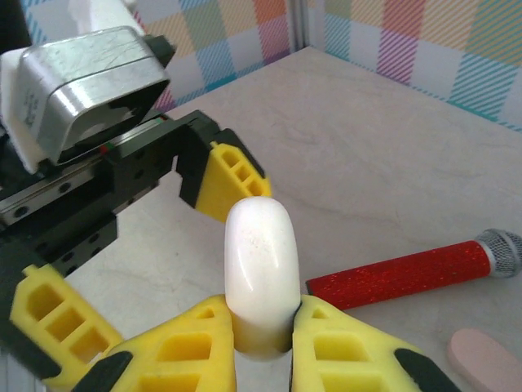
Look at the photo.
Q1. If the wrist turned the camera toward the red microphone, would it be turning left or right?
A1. right

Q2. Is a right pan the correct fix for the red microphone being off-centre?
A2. yes

